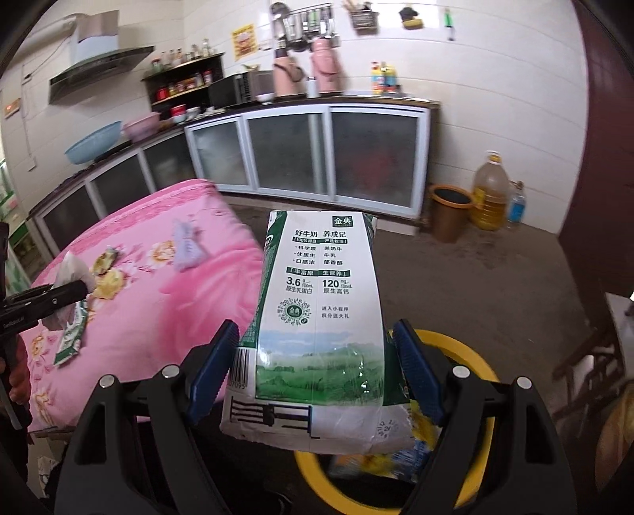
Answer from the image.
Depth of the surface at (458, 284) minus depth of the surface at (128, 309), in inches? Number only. 26.9
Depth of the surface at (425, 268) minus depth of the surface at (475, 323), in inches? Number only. 11.0
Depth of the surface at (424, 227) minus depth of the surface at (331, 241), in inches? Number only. 46.4
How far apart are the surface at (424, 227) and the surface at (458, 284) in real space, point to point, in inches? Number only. 17.1
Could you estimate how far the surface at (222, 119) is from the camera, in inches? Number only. 54.5
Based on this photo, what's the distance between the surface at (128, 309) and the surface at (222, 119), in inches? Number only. 60.0
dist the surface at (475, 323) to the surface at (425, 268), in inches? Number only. 14.9
